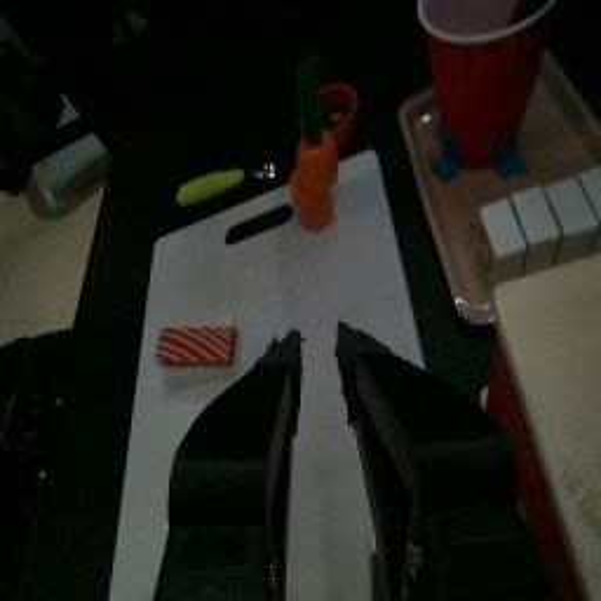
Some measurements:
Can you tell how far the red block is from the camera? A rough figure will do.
32 cm
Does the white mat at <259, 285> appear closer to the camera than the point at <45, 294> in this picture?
yes
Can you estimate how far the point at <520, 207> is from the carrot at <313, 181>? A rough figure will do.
16 cm
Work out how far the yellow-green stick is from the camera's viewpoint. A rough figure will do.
45 cm
